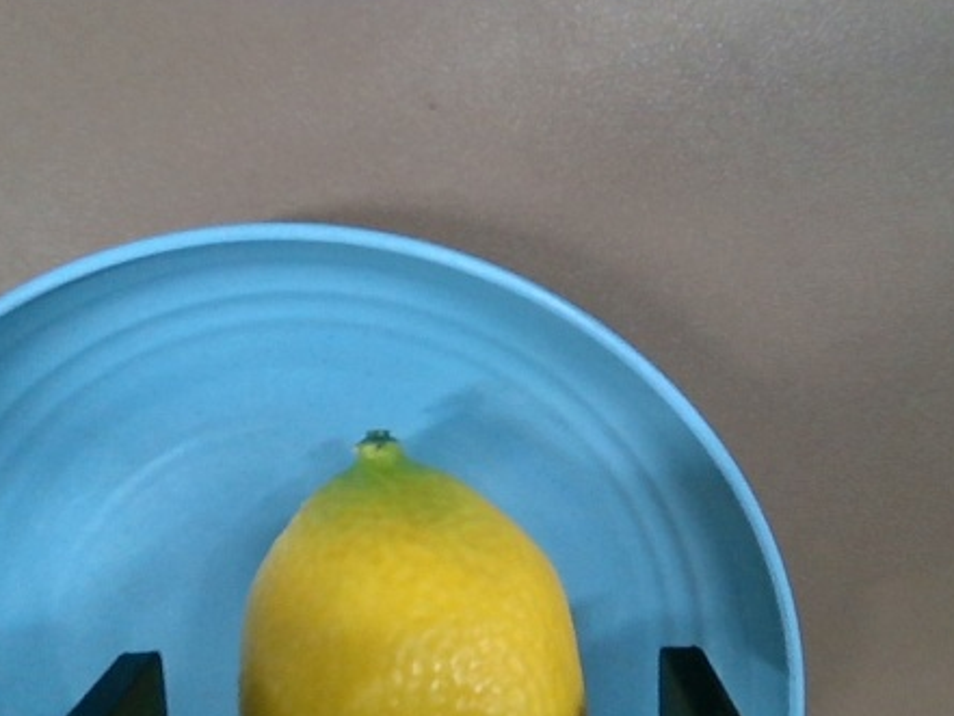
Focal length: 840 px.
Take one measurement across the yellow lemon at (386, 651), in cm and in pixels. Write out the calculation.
Real span: about 5.3 cm
Edges: (243, 651), (578, 651)
Span in the image = 578 - 243 = 335 px
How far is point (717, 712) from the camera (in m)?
0.124
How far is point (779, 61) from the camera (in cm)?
16.6
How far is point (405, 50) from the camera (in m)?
0.163
